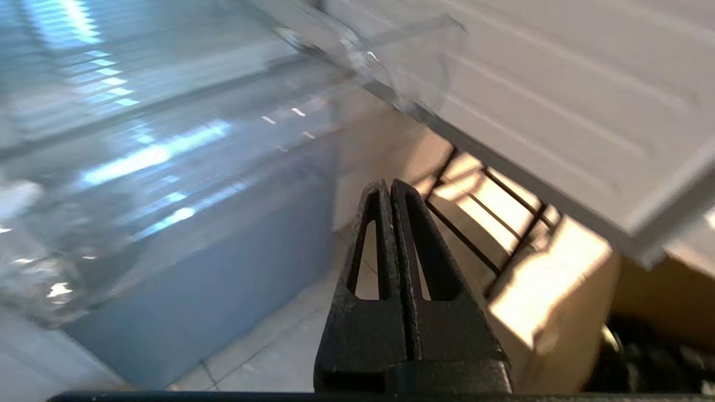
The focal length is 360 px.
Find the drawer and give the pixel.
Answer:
(168, 146)

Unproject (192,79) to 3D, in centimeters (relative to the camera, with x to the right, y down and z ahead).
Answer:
(-24.0, -17.9, 51.8)

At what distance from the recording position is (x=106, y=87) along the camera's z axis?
46.6cm

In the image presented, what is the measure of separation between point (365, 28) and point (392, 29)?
47 millimetres

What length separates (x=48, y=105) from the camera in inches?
16.85

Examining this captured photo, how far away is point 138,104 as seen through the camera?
473 mm

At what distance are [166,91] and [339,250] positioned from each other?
777mm

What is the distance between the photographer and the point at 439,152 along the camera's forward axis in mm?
1372

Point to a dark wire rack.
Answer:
(491, 218)

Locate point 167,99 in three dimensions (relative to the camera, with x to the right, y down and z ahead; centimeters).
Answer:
(-26.1, -14.1, 48.9)

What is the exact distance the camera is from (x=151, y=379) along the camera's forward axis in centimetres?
86.0

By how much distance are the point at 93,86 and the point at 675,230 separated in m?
0.705

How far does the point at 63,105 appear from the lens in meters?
0.437

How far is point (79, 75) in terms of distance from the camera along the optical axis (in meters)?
0.458

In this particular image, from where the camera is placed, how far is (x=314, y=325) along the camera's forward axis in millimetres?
1061

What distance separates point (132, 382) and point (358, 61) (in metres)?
0.861
